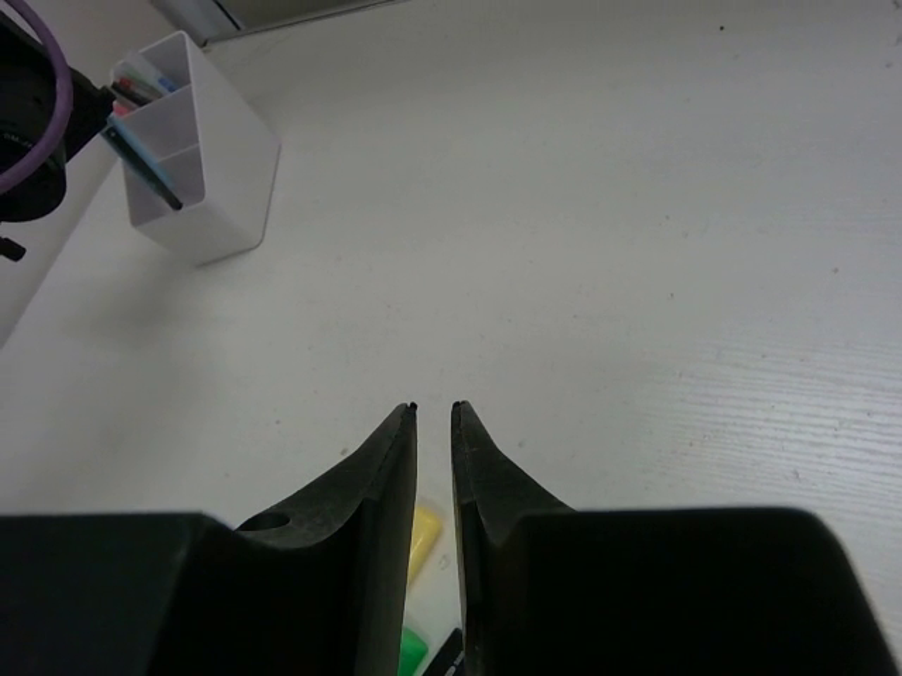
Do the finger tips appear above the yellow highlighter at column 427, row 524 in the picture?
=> yes
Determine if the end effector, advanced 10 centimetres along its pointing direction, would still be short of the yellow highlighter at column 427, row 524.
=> no
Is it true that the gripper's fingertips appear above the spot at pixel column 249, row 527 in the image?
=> yes
